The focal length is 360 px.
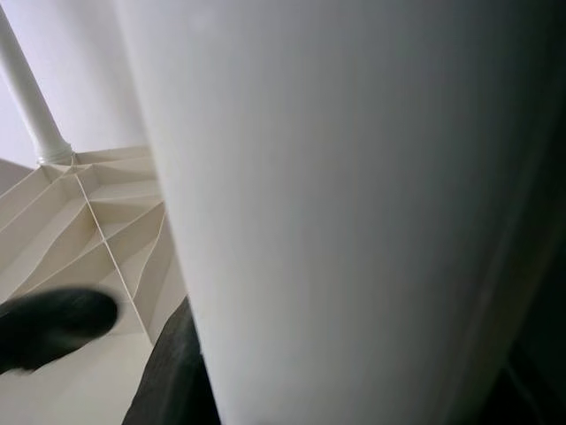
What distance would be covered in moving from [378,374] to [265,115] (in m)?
0.039

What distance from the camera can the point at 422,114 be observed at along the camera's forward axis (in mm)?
36

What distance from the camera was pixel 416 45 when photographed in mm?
33

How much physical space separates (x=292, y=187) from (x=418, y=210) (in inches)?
0.54

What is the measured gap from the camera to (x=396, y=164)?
37 millimetres

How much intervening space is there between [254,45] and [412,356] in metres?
0.043

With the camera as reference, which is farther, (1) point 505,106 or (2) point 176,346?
(2) point 176,346

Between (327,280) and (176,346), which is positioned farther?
(176,346)

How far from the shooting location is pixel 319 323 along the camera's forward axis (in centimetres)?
4.5

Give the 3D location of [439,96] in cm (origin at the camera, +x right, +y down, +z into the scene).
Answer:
(1.6, -1.2, 3.7)

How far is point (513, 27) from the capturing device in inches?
1.23

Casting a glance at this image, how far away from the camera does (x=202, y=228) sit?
1.72 inches

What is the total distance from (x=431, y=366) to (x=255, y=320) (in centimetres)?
2.6

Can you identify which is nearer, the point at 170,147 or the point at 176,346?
the point at 170,147

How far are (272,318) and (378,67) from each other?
0.033m

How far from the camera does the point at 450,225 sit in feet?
0.125

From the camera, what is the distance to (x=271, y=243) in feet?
0.134

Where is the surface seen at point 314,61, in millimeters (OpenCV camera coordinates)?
(3, -14, 34)

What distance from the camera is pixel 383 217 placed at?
3.9cm

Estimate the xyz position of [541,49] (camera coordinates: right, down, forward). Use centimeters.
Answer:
(2.3, -1.4, 3.2)
